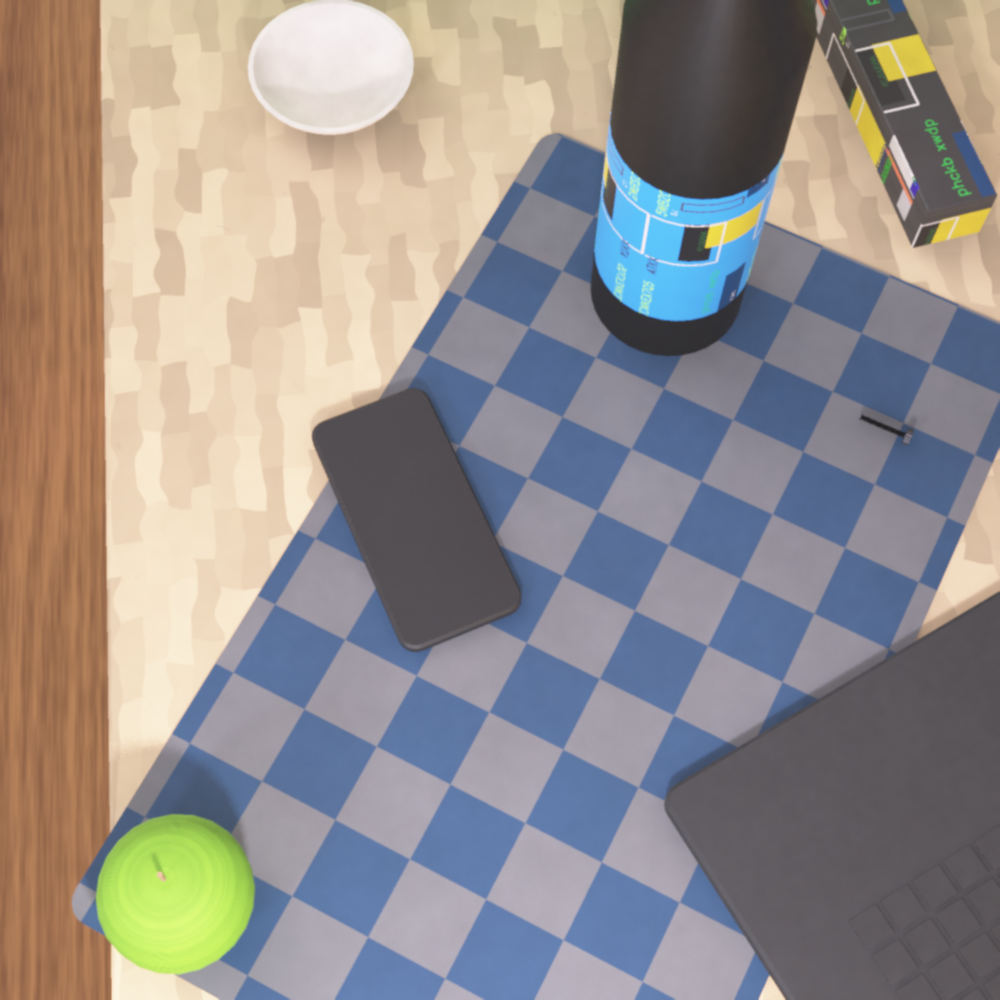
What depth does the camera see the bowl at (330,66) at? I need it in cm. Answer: about 101.3 cm
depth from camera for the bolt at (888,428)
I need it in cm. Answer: about 91.2 cm
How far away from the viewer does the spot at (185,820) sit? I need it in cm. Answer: about 77.0 cm
